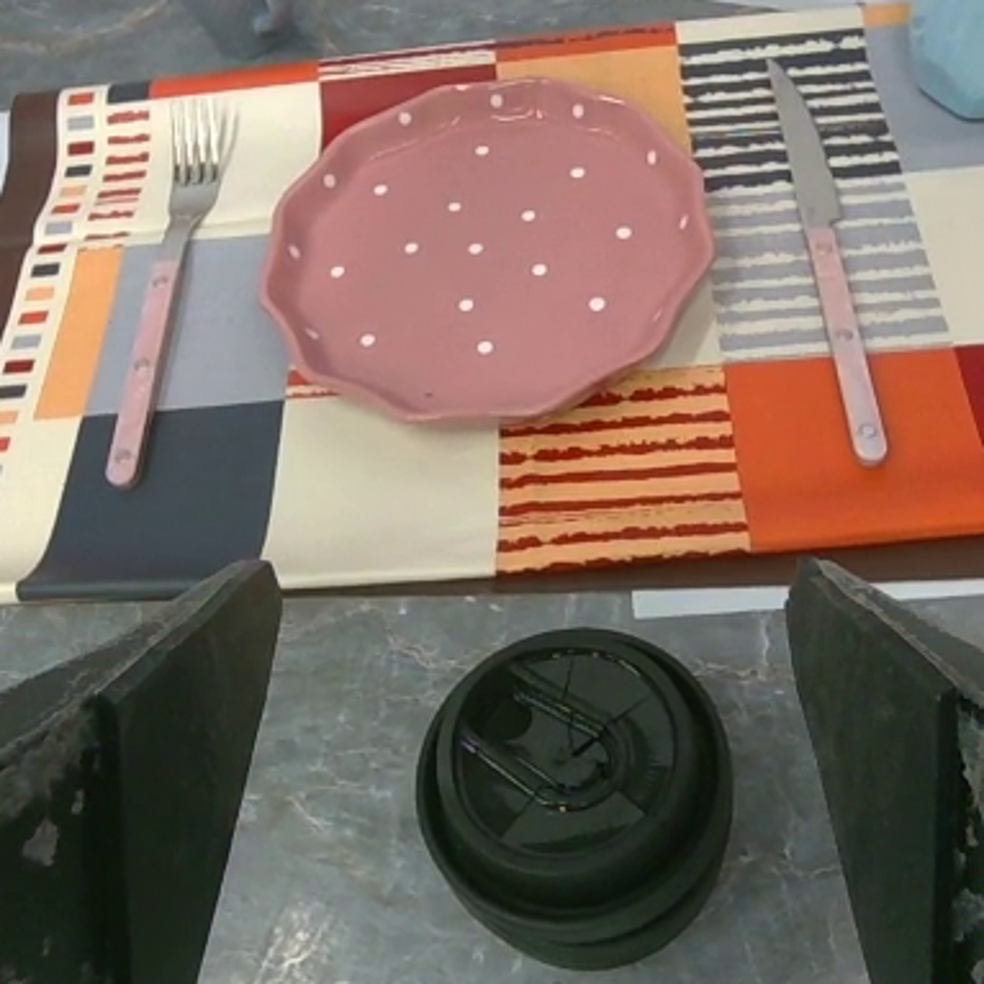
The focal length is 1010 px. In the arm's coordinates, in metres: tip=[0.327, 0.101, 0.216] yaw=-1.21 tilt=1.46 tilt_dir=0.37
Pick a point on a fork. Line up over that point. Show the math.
Fork: at (204, 134)
Going straight down, the gripper lands at: (595, 815)
Error right in the picture ≈ -0.193 m
Error up in the picture ≈ 0.357 m
Picture right, in the arm's axes = (cos(yaw), sin(yaw)) = (cos(-1.21), sin(-1.21)) = (0.353, -0.936)
Picture up, in the arm's axes = (-sin(yaw), cos(yaw)) = (0.936, 0.353)
Move = error right × picture right + error up × picture up = -0.193 × (0.353, -0.936) + 0.357 × (0.936, 0.353) = (0.266, 0.307) m
New position = tip + move = (0.327, 0.101) + (0.266, 0.307) = (0.593, 0.408) m
Length of the move = √(0.266² + 0.307²) = 0.406 m
Lined up before moving (within 0.02 m)? 0.406 ≥ 0.02, so no
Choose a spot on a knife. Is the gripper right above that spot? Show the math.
Knife: at (810, 168)
Going straight down, the gripper lands at: (595, 815)
Error right in the picture ≈ 0.105 m
Error up in the picture ≈ 0.293 m
Picture right, in the arm's axes = (cos(yaw), sin(yaw)) = (cos(-1.21), sin(-1.21)) = (0.353, -0.936)
Picture up, in the arm's axes = (-sin(yaw), cos(yaw)) = (0.936, 0.353)
Move = error right × picture right + error up × picture up = 0.105 × (0.353, -0.936) + 0.293 × (0.936, 0.353) = (0.311, 0.005) m
New position = tip + move = (0.327, 0.101) + (0.311, 0.005) = (0.638, 0.106) m
Length of the move = √(0.311² + 0.005²) = 0.311 m
Lined up (within 0.02 m)? 0.311 ≥ 0.02, so no
